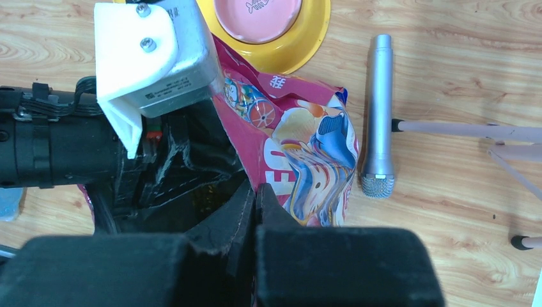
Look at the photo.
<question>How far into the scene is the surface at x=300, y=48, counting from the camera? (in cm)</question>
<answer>41.0 cm.</answer>
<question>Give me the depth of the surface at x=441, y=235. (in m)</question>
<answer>0.412 m.</answer>
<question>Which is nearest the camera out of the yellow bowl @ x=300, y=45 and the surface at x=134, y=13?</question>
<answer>The surface at x=134, y=13.</answer>
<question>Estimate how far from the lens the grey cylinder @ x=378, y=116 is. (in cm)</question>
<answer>39.1 cm.</answer>
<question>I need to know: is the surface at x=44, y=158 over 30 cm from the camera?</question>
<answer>No.</answer>
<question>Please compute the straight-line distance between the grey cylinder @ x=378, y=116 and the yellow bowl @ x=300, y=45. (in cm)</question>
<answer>15.4 cm.</answer>
